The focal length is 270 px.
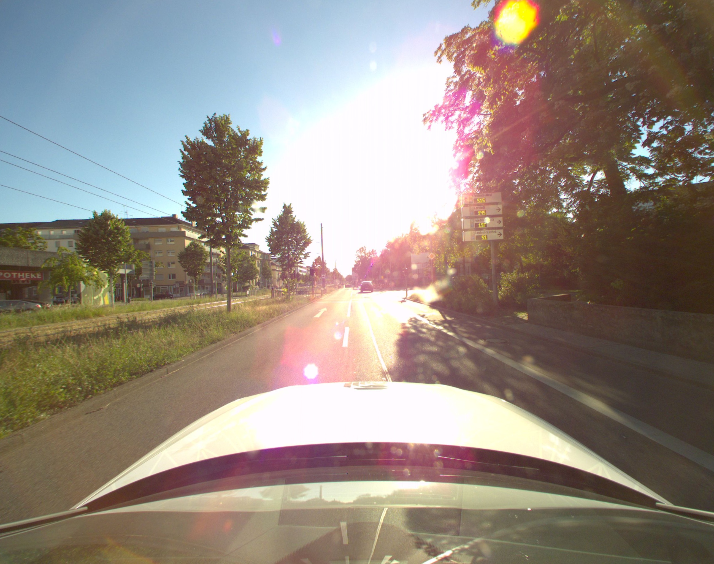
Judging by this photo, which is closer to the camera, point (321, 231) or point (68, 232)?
point (321, 231)

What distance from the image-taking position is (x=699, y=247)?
5.42 meters

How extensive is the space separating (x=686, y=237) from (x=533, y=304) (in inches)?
142

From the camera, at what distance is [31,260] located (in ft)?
96.7

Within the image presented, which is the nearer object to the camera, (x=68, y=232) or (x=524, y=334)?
(x=524, y=334)

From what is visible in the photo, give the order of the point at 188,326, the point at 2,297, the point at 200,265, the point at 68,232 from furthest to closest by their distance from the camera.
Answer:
the point at 68,232 → the point at 2,297 → the point at 200,265 → the point at 188,326

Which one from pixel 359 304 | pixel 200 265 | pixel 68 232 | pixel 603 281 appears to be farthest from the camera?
pixel 68 232

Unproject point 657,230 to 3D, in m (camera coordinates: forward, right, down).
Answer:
(6.47, 7.17, -1.19)

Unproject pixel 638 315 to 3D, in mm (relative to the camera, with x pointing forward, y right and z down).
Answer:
(5346, 5540, 685)

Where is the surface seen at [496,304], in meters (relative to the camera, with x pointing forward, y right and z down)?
(11.02, 5.56, 1.01)

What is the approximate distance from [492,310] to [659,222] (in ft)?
18.3

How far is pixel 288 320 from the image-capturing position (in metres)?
11.3

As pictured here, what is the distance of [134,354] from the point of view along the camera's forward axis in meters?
4.56

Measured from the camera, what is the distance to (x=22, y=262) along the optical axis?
2869cm

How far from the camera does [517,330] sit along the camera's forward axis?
785cm

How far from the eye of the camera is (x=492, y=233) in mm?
12210

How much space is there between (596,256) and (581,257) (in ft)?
2.15

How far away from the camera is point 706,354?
4.33 metres

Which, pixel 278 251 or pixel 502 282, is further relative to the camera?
pixel 278 251

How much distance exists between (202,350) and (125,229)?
808 inches

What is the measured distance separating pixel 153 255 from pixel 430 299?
69.2 m

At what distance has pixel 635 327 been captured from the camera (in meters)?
5.41

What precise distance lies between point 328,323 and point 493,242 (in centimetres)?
1071
